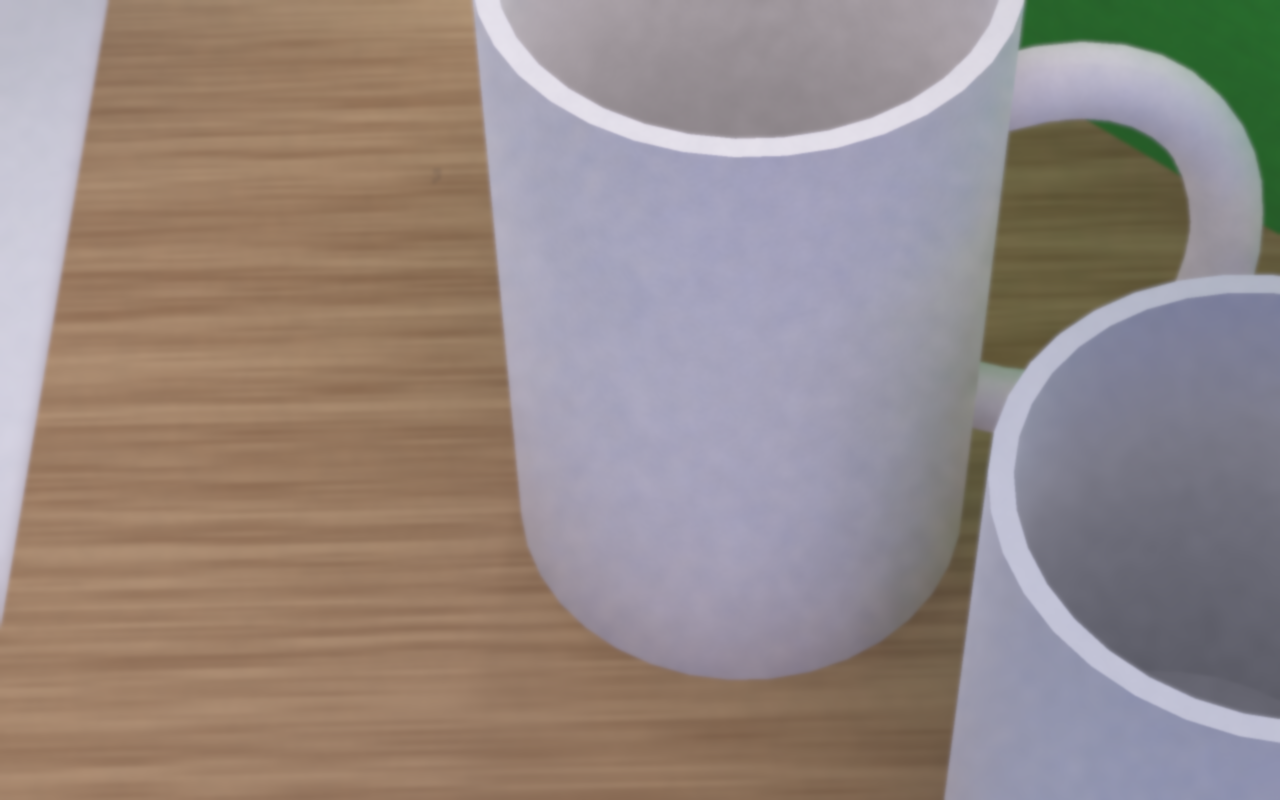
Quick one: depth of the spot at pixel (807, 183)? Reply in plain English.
It's 31.4 centimeters away.
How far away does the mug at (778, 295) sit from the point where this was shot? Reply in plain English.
Approximately 32.9 centimeters.
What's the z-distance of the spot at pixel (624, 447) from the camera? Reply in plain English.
Its depth is about 36.1 centimeters.
